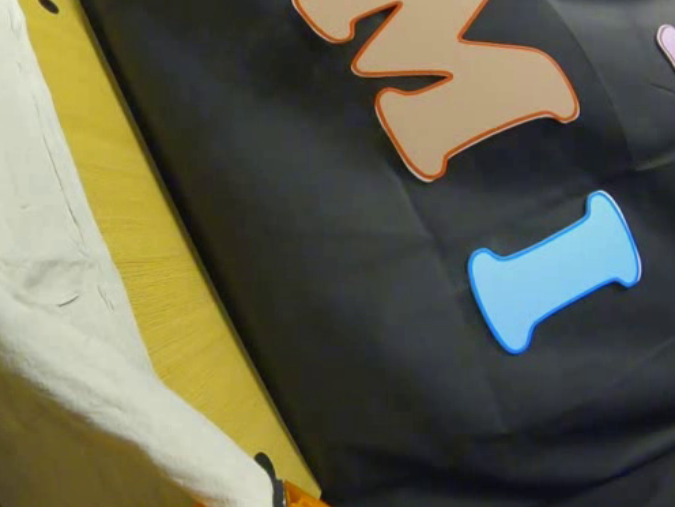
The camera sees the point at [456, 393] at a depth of 22.4 in.
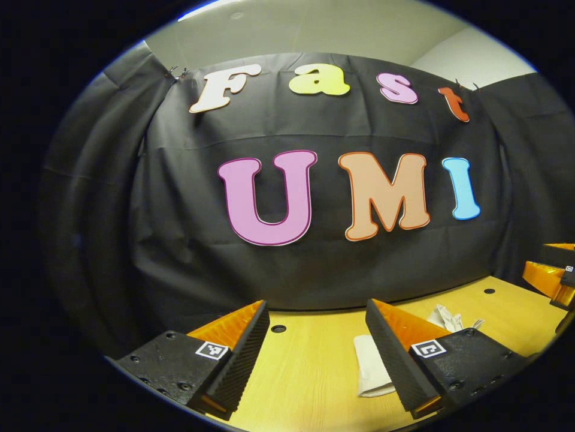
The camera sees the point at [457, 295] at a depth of 17.9 in.
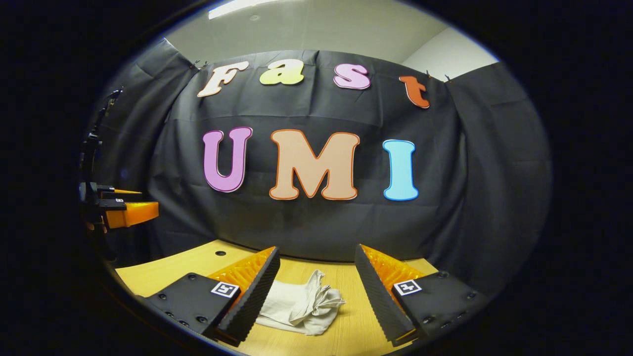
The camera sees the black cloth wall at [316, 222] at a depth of 22.4 in.
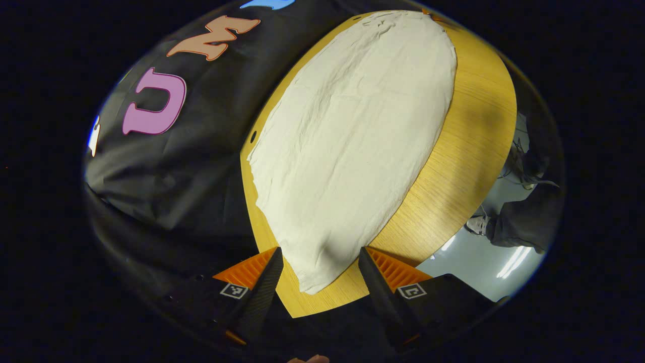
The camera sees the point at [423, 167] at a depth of 4.7 in.
